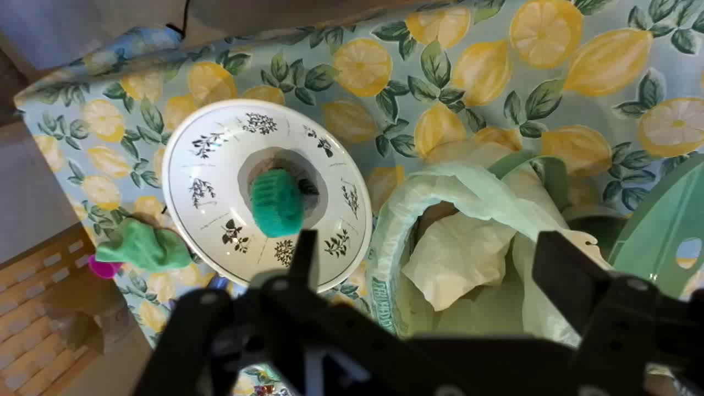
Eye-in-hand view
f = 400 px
Q1. With axes x right, y down, z forward, give the vector in inches that goes from the camera to the green sponge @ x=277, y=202.
A1. (-4.2, 0.2, 22.3)

